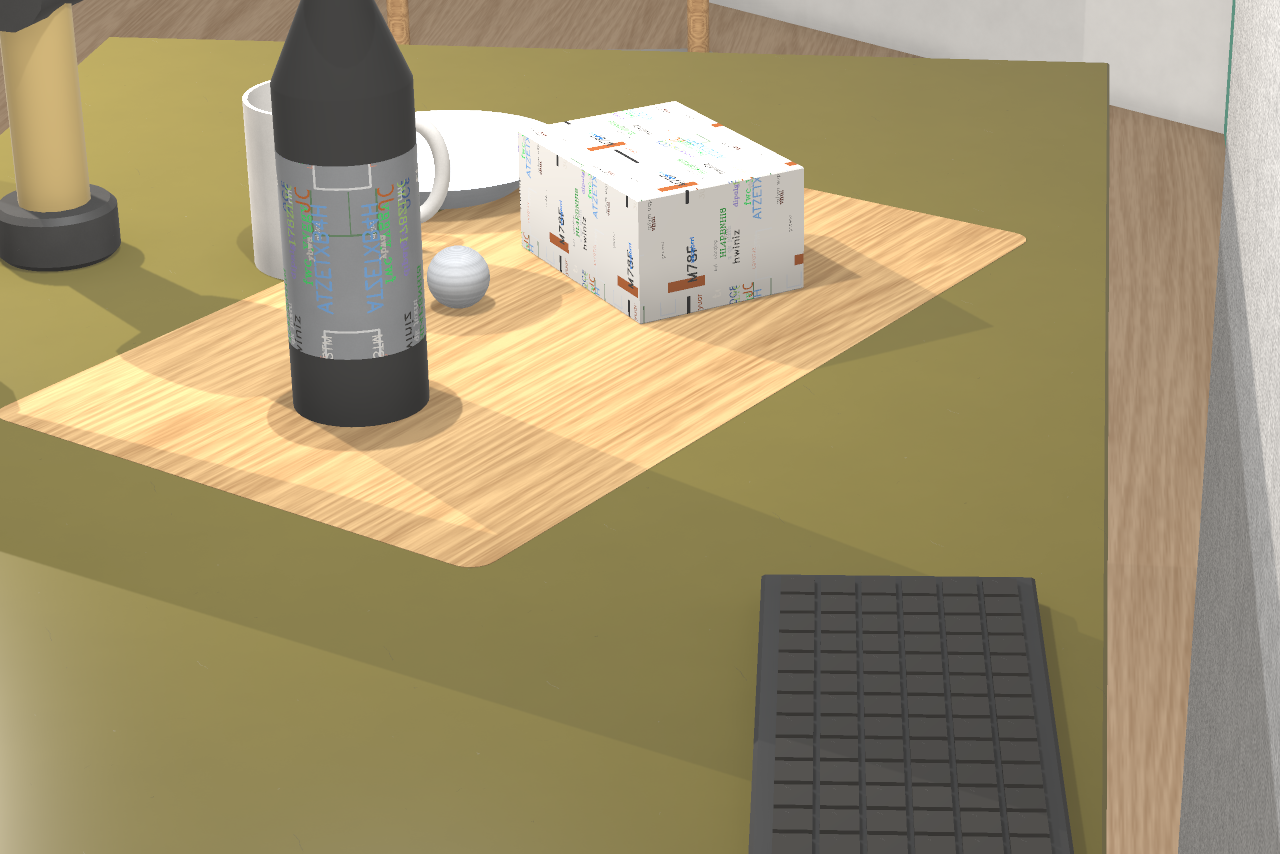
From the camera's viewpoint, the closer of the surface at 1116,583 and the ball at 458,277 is the ball at 458,277.
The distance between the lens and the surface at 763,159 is 1.74 m.
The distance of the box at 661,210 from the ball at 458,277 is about 0.13 m.
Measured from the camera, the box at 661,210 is 1.69 m away.
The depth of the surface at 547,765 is 1.25 m.
